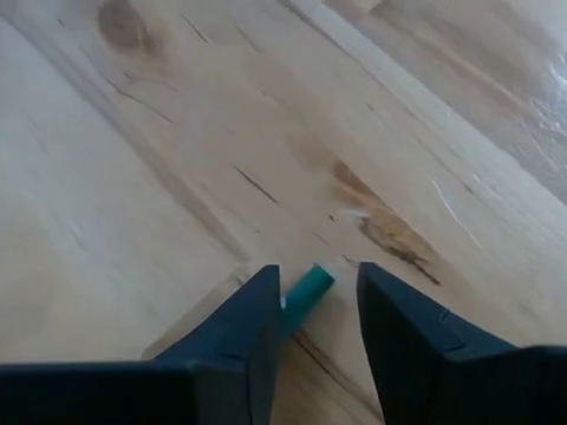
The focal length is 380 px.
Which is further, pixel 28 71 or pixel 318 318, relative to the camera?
pixel 28 71

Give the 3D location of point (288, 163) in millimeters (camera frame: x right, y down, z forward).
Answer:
(2, -17, 134)

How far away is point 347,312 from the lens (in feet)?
0.391

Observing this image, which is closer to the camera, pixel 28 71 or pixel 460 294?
pixel 460 294

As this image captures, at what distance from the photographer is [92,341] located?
11.5cm

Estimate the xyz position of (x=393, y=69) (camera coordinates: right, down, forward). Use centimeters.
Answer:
(4.2, -5.5, 14.6)

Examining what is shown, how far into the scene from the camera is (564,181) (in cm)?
13.3

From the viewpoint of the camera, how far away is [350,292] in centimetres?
12.1

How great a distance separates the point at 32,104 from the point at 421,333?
5.95 inches

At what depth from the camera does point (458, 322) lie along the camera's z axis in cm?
6.8

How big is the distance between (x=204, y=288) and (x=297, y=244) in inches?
1.28

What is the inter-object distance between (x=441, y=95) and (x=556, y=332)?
0.089m

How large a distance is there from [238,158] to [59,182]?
2.44 inches

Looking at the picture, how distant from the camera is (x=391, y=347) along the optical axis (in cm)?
7.7

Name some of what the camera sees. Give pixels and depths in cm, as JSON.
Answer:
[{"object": "teal pen", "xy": [306, 289], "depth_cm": 11.8}]

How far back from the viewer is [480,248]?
12.6 cm

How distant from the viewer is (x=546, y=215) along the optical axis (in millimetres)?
129

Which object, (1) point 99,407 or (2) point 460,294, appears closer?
(1) point 99,407
